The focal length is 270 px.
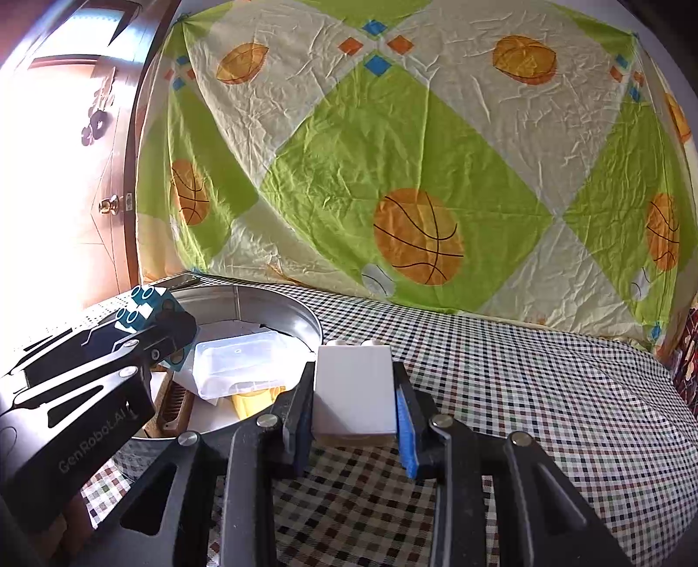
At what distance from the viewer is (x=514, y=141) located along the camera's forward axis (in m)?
0.317

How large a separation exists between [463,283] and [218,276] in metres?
0.516

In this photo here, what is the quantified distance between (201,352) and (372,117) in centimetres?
41.7

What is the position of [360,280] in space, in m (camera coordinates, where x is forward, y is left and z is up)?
(0.503, -0.017, 0.038)

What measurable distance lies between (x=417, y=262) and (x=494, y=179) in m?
0.196

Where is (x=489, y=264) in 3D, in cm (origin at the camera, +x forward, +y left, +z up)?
(40.6, -23.0, 6.1)

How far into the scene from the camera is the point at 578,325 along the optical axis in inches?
14.82

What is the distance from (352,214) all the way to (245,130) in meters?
0.289

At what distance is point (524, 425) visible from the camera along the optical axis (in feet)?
0.688

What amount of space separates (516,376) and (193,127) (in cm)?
79.7

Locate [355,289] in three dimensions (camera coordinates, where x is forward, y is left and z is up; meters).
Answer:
(0.515, -0.006, 0.021)

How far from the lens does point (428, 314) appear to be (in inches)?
18.39

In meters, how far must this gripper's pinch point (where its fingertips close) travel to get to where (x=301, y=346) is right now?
0.189

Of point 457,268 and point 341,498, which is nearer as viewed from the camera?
point 341,498

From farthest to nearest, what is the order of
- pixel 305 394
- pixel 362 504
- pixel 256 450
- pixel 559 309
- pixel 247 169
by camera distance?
pixel 247 169
pixel 559 309
pixel 362 504
pixel 305 394
pixel 256 450

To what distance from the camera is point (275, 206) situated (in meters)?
0.483

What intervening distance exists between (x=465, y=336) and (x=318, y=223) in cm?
31.8

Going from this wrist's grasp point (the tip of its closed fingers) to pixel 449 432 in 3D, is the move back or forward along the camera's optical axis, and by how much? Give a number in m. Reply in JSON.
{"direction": "back", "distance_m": 0.060}

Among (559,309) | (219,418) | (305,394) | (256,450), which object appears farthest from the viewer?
(559,309)

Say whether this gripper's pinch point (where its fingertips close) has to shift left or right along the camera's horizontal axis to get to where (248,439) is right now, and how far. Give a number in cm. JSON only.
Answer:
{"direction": "left", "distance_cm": 3.1}

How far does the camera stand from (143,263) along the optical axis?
1.932 feet

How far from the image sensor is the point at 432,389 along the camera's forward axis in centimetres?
27.4

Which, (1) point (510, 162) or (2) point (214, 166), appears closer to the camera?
(1) point (510, 162)

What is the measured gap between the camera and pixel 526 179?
334 millimetres

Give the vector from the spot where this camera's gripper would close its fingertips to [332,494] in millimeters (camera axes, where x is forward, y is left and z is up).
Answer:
(21, 15, -98)

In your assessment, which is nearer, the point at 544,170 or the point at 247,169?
the point at 544,170

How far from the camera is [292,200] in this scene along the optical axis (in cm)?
46.5
